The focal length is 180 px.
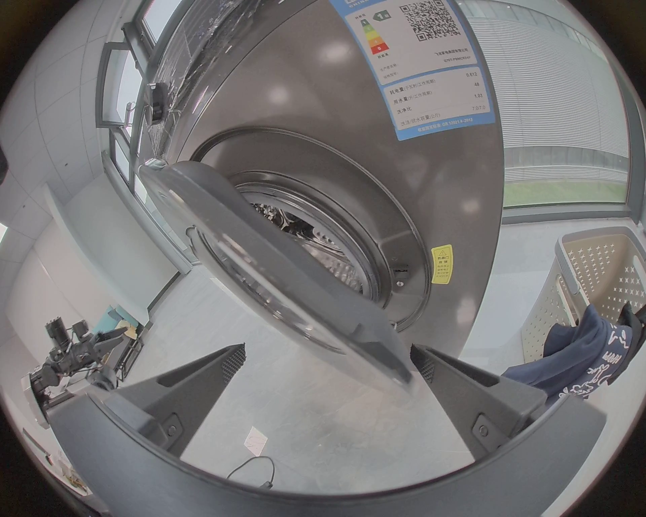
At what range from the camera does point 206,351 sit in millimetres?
945

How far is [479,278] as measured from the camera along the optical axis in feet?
0.471

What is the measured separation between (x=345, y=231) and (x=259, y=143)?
12.3 centimetres

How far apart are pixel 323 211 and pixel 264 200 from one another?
0.235ft

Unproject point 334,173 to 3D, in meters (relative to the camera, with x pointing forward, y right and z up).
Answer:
(0.138, 0.010, 0.072)

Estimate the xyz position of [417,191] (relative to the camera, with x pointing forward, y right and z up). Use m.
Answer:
(0.117, 0.071, 0.051)

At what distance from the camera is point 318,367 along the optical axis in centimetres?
60.4

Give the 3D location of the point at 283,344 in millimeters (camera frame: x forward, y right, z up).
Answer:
(763, -187, -404)

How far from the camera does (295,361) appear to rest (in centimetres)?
66.6

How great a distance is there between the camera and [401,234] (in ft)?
0.506

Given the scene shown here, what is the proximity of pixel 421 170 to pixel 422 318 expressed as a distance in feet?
0.688

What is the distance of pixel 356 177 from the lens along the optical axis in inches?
5.20

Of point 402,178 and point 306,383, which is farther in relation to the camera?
point 306,383

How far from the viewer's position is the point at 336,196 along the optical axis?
0.515 feet

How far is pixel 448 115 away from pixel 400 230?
9.9 cm

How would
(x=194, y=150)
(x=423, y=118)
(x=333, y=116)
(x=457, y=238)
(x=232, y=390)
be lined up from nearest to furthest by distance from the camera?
(x=423, y=118) < (x=333, y=116) < (x=457, y=238) < (x=194, y=150) < (x=232, y=390)

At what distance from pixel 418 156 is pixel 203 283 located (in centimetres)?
244.6

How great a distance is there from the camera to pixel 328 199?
0.165 m

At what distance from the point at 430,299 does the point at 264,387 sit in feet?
2.493

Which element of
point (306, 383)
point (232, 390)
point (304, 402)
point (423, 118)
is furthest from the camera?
point (232, 390)

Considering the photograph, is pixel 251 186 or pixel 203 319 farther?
pixel 203 319

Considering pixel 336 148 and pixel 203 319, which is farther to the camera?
pixel 203 319

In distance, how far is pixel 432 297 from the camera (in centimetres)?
19.2
